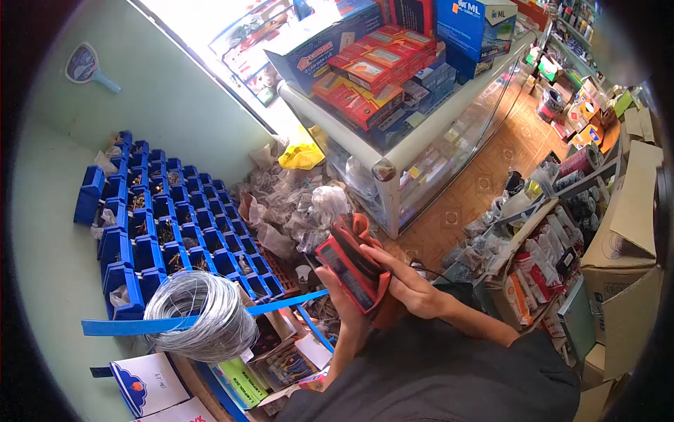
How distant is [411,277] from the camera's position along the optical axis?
0.905ft

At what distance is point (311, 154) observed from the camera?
146.0 centimetres

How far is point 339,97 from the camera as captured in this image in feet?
1.215

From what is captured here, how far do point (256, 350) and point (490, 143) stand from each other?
2.059 m

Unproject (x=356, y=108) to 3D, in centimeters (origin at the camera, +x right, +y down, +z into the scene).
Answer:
(2.8, -19.0, 35.2)

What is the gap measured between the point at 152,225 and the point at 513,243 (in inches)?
52.70

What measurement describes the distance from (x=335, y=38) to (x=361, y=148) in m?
0.241

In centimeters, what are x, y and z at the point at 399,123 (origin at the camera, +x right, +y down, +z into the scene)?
(14.8, -23.1, 49.7)

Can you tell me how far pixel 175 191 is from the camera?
0.954m

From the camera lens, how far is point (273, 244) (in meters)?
1.417

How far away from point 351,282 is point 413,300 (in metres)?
0.098

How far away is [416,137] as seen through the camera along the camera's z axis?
0.352 m

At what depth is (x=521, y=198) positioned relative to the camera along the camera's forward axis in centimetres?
91.2

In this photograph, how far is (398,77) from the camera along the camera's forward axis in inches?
13.69

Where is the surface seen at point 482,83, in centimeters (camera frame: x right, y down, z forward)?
(32.4, -30.2, 34.7)

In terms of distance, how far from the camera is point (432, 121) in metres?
0.350

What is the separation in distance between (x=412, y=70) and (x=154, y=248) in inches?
38.25

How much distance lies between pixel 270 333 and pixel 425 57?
1.027 meters
